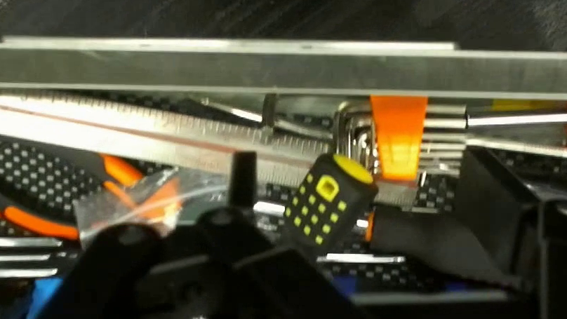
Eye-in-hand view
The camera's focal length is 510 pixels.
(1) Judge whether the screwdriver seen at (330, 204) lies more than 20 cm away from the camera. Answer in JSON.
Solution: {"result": true}
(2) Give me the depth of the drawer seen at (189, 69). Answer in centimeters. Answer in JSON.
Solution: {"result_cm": 26.7}
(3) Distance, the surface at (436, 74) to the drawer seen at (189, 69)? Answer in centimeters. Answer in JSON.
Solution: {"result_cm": 12.5}
